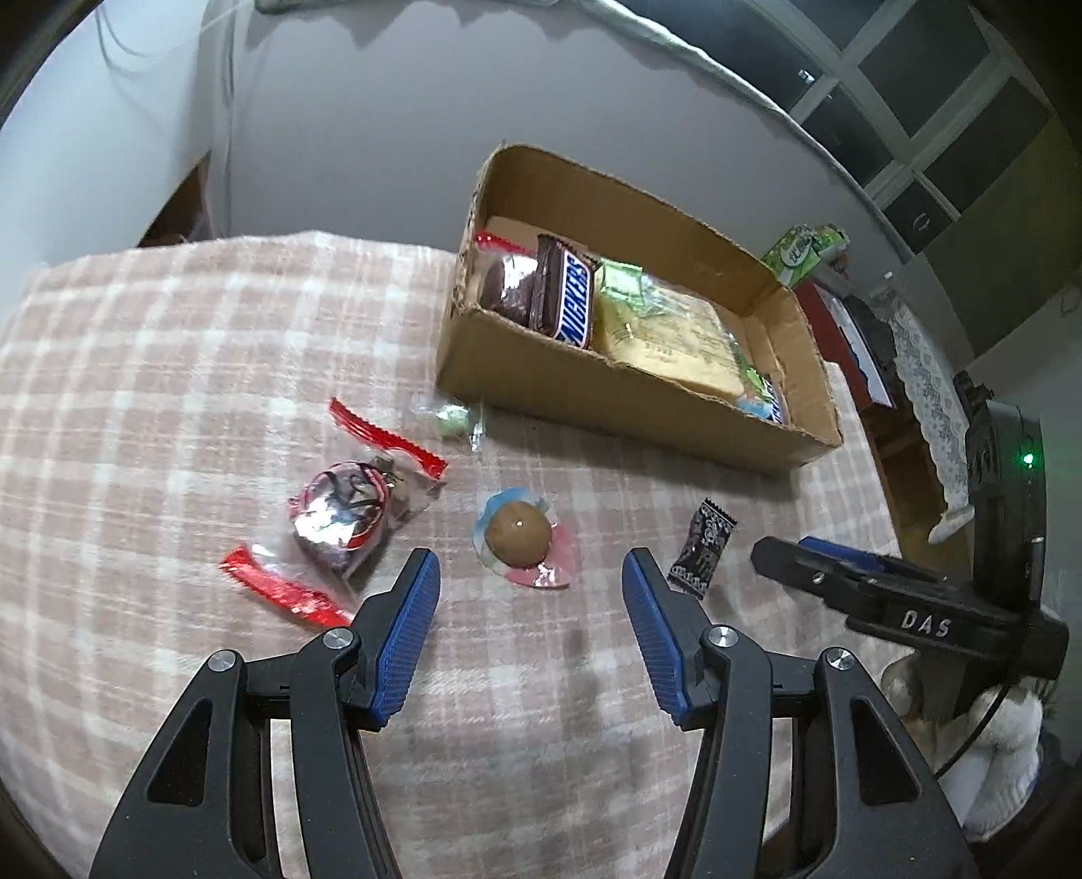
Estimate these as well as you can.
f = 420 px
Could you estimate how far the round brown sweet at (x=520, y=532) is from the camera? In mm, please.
approximately 170 millimetres
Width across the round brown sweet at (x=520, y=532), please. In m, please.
approximately 0.029 metres
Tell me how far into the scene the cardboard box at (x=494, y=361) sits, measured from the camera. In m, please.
approximately 0.168 metres
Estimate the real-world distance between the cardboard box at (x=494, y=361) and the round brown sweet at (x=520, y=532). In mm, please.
approximately 71 millimetres
